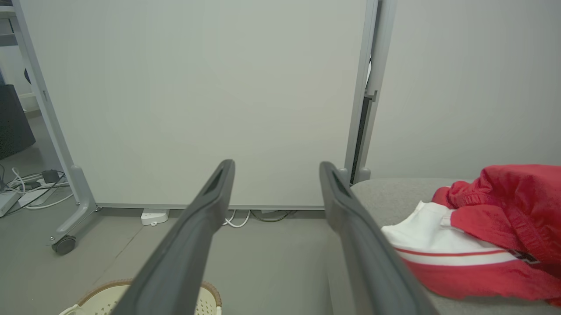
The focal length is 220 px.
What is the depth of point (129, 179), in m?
0.766
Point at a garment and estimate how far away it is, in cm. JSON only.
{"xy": [462, 267], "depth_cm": 21.2}
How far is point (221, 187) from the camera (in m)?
0.090
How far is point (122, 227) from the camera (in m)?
0.803
